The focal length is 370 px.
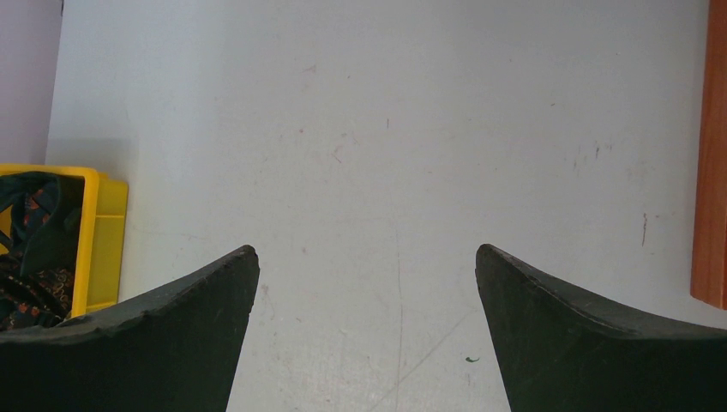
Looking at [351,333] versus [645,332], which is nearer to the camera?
[645,332]

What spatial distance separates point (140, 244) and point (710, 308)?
0.631 m

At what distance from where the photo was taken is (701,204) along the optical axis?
27.0 centimetres

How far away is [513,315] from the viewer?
4.31 inches

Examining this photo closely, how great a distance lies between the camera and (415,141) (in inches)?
14.46

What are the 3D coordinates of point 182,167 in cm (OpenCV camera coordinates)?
(-24.9, -5.2, 49.6)

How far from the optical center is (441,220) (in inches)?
13.91

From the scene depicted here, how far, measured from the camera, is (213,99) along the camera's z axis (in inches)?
18.86

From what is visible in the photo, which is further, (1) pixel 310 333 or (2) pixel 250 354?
(2) pixel 250 354

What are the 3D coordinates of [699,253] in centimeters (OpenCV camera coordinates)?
(24.4, 3.4, 26.7)

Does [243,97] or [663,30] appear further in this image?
[243,97]

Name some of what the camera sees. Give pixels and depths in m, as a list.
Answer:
- yellow bin (106, 241): 0.509 m

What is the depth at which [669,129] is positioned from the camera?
28.5 cm

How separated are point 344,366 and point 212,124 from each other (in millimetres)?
340

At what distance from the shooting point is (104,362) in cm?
6.4

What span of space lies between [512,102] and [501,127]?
0.024m

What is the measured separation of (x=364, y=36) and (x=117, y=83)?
0.415 meters

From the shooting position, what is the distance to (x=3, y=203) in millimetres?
543
